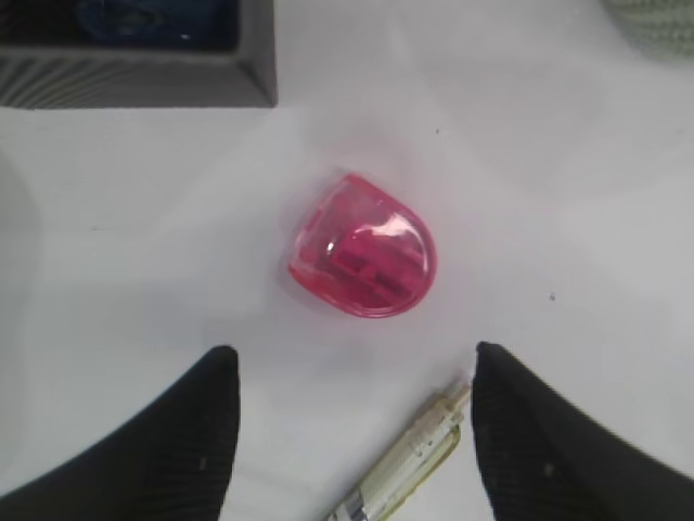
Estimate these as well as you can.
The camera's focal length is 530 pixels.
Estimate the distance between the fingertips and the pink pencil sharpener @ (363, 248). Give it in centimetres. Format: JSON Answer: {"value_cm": 4}
